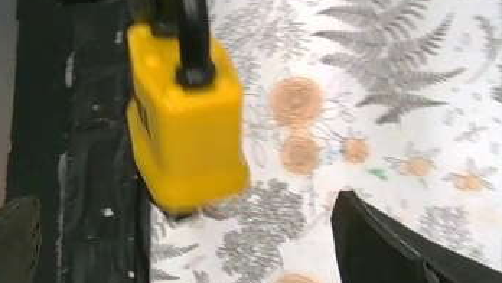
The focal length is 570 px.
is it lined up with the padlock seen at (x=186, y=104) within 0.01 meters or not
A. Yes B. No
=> B. No
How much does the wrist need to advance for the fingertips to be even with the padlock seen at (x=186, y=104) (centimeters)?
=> 1.3 centimeters
